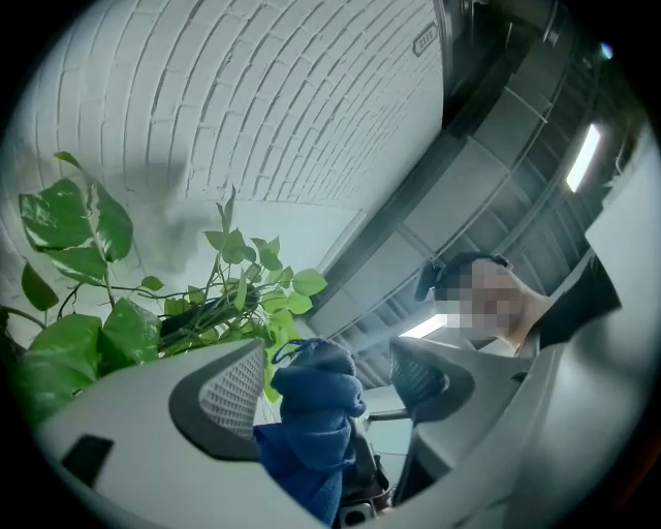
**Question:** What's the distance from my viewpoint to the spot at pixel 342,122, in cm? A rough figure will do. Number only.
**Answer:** 58

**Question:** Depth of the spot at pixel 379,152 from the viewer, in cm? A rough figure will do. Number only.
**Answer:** 97

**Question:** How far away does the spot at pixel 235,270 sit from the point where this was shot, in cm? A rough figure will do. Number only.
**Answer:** 87

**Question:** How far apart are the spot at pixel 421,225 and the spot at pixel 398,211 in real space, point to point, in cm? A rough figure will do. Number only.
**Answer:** 47

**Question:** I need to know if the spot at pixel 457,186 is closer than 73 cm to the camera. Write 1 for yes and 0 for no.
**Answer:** 0

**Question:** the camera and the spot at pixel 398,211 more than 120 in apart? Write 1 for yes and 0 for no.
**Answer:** 0

